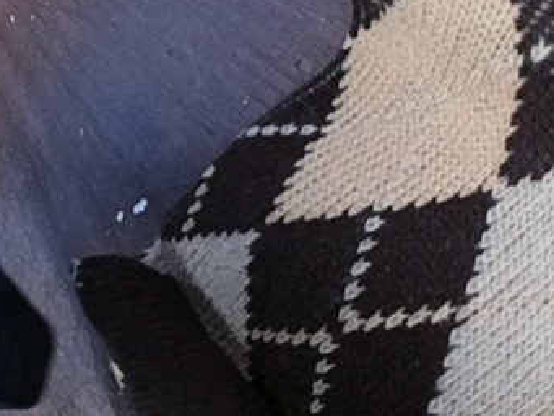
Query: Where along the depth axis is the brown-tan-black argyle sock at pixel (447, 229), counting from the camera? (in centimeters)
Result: Approximately 7.3 centimeters.
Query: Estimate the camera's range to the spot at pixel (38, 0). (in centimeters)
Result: Approximately 16.0 centimeters.
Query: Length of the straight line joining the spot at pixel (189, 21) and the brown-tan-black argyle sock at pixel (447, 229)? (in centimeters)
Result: Approximately 7.5 centimeters.
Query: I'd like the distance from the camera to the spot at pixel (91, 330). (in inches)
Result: Approximately 4.9 inches.
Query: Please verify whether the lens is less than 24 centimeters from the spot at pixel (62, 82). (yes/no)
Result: Yes.
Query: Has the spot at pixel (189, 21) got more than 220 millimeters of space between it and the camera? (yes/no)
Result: No.
